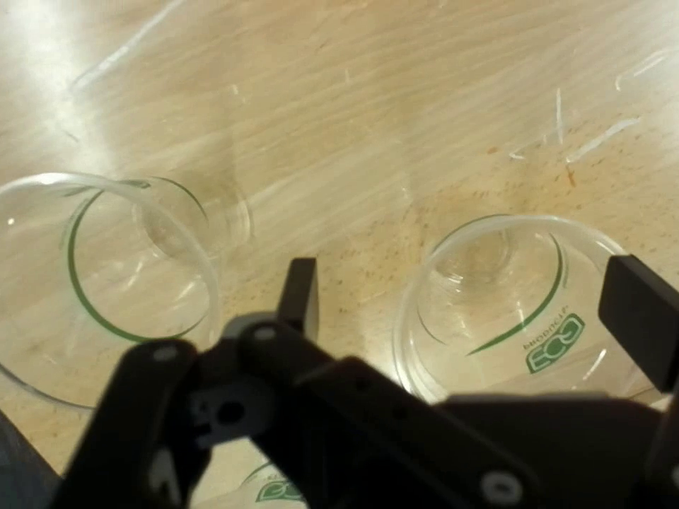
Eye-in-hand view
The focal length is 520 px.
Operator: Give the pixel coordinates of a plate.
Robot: not in this picture
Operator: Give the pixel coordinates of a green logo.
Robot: x=556, y=344
